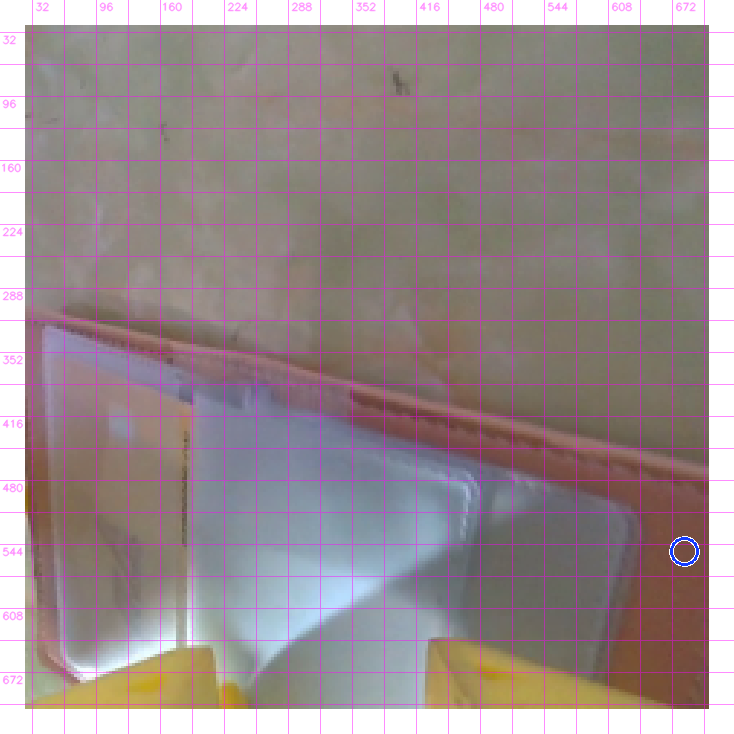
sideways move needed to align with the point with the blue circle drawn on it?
4.6 cm right
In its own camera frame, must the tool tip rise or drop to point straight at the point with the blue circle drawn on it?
Up
